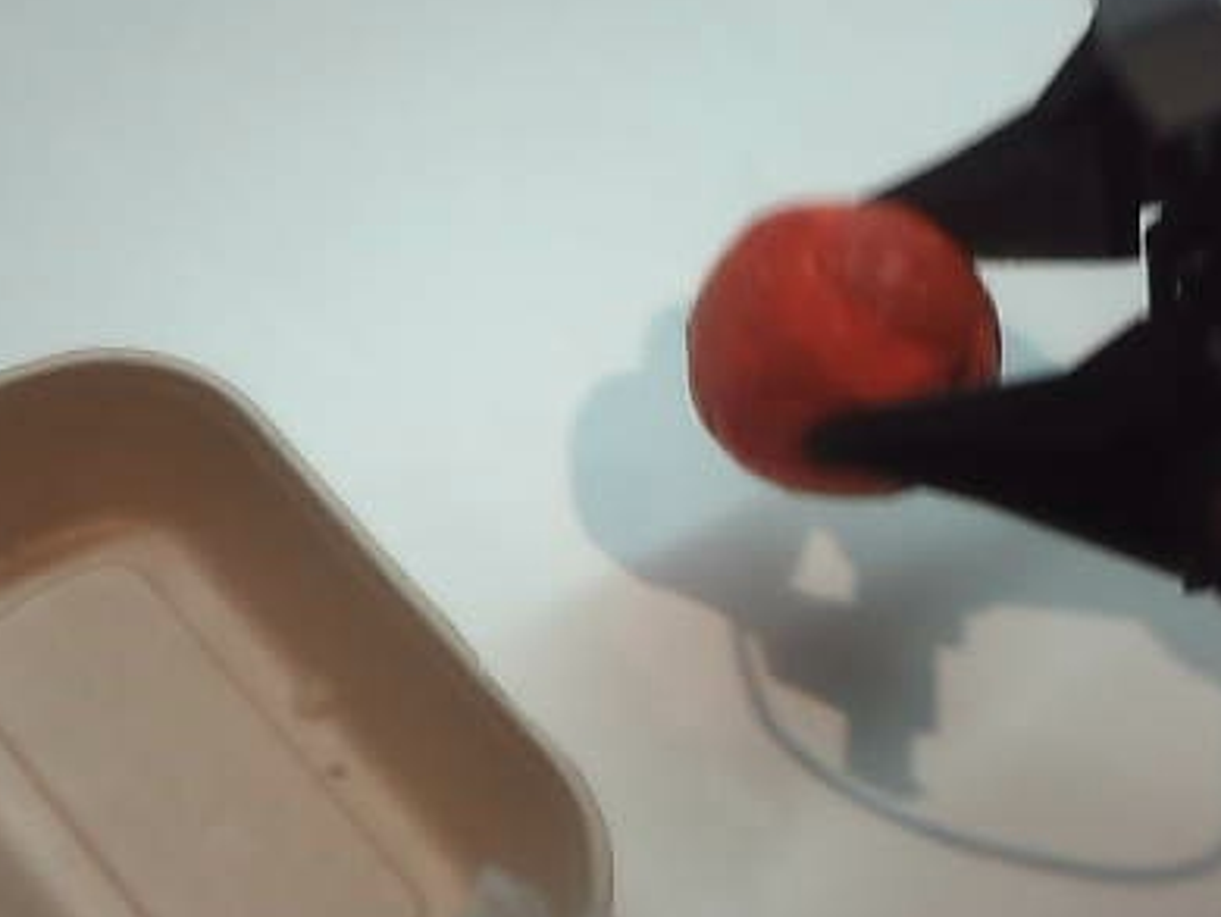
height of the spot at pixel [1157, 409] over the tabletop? Its height is 14.6 cm.
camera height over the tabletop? It's 33.8 cm up.
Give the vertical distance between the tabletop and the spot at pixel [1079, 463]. Its height is 12.5 cm.
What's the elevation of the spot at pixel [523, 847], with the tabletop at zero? It's 2.9 cm up.
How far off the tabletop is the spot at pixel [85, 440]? It's 2.9 cm up.
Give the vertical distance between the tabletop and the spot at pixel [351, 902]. Its height is 0.0 cm.
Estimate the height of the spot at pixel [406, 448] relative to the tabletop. It's 0.0 cm up.
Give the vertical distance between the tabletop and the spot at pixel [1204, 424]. Its height is 14.9 cm.
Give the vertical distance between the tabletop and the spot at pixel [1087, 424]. Its height is 13.3 cm.
